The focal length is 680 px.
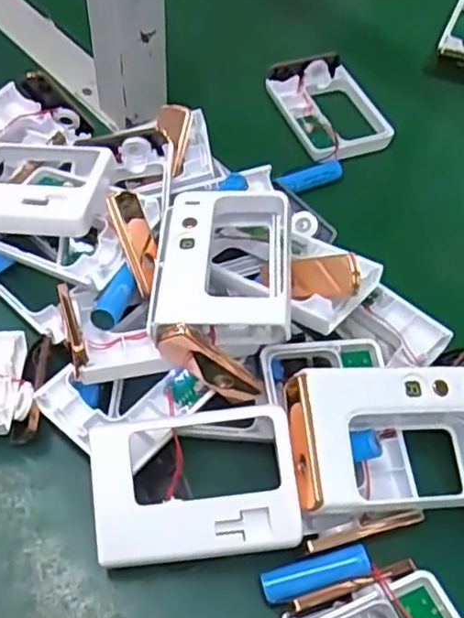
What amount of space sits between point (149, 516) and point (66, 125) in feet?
0.944

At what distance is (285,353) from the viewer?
14.14 inches

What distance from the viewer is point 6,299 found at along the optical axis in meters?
0.402

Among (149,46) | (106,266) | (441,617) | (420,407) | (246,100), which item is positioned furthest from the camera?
(246,100)

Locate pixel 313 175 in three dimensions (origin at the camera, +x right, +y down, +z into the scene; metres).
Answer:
(0.057, -0.094, 0.478)

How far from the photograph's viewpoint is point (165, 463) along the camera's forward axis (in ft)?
1.139

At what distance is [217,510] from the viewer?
1.024 feet

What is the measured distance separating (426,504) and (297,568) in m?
0.066

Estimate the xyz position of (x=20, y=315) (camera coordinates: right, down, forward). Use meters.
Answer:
(-0.124, 0.004, 0.395)

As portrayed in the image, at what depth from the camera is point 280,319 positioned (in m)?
0.317

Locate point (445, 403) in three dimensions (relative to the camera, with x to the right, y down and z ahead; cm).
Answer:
(10.3, 4.5, 33.1)

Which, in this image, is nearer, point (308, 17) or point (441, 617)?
point (441, 617)

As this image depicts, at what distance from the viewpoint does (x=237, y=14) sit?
110.1 centimetres

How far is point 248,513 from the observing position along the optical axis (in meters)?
0.311

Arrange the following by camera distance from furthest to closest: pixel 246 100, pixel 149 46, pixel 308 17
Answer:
1. pixel 246 100
2. pixel 308 17
3. pixel 149 46

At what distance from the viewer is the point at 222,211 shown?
0.386 meters

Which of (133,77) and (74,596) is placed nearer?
(74,596)

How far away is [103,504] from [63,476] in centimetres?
4.7

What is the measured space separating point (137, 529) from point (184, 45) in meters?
0.995

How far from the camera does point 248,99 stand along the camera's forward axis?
1.239 m

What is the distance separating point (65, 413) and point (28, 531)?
5.9cm

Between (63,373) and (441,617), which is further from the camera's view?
(63,373)

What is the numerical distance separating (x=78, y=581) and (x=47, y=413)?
8.3cm
